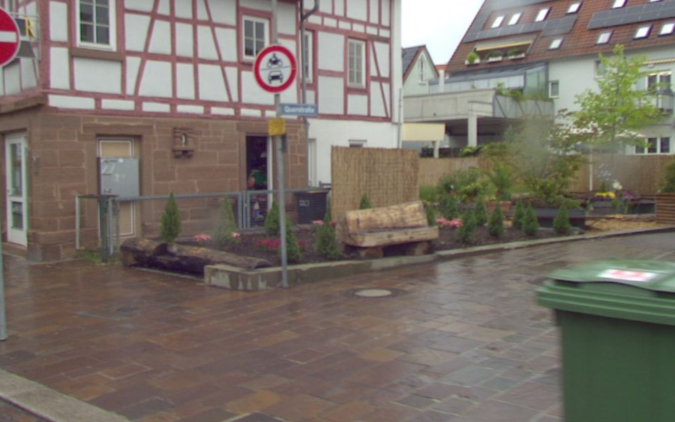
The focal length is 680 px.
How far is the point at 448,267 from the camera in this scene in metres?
10.1

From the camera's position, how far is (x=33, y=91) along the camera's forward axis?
11791mm

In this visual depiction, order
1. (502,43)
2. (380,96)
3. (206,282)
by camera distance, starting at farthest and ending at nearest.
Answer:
(502,43), (380,96), (206,282)

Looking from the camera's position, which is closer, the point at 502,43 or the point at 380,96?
the point at 380,96

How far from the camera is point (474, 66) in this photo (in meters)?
47.9

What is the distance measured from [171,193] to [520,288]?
25.1ft

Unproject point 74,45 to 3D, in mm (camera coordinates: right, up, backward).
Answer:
(-4737, 2891, -11831)

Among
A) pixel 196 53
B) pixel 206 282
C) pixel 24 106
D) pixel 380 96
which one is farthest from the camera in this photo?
pixel 380 96

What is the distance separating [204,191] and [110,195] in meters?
2.16

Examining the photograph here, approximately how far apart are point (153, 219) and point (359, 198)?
185 inches

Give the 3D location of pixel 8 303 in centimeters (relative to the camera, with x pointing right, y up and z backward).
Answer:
(-669, -183, -1348)

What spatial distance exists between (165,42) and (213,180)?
2.92 meters

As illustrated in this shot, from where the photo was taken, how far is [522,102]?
134 feet

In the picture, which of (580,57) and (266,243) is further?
(580,57)

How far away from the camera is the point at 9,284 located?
44.7 feet

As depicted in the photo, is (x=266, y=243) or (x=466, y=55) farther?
(x=466, y=55)

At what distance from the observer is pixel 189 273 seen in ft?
33.7

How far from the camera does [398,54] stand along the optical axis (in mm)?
20494

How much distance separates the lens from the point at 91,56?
39.5 ft

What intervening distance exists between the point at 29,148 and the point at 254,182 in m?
5.33

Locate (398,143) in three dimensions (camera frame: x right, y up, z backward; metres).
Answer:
(1.50, 1.66, -17.19)

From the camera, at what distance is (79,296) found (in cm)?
1197

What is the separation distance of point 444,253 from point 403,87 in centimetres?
1093
